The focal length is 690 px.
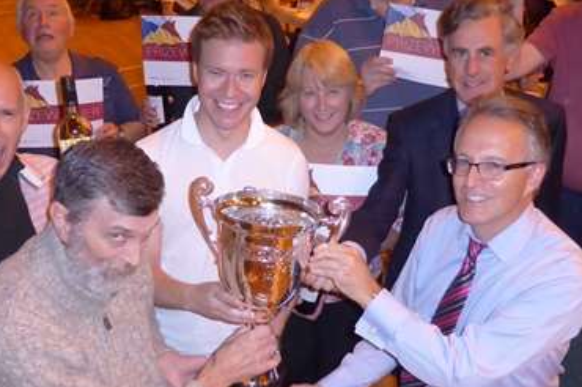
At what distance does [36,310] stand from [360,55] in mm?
2556

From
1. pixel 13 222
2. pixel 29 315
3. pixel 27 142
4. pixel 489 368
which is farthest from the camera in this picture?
pixel 27 142

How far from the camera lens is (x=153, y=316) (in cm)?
208

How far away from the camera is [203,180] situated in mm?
2133

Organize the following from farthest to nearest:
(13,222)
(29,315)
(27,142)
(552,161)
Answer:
(27,142)
(552,161)
(13,222)
(29,315)

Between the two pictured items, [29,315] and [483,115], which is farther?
[483,115]

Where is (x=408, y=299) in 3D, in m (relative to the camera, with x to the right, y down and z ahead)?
(0.39, 0.35, 2.29)

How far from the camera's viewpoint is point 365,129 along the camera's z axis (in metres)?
3.13

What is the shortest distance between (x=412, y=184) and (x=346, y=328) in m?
0.82

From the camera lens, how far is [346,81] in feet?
9.88

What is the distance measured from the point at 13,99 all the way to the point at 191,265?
30.6 inches

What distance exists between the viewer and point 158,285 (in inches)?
84.1

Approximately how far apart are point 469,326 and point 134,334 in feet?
2.97

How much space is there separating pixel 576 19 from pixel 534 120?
6.03 ft

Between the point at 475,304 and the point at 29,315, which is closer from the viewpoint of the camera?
the point at 29,315

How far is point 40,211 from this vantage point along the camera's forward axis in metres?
2.33

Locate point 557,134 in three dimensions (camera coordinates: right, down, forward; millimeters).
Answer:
(1053, -232, 2728)

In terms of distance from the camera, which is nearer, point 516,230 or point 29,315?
point 29,315

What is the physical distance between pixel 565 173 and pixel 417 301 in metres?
1.62

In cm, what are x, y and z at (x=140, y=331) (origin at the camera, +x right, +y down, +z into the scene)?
(-40, 37, 185)

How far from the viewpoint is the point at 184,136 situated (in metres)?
2.23

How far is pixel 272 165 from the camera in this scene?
2.31m

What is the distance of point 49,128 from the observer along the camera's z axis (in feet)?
11.4
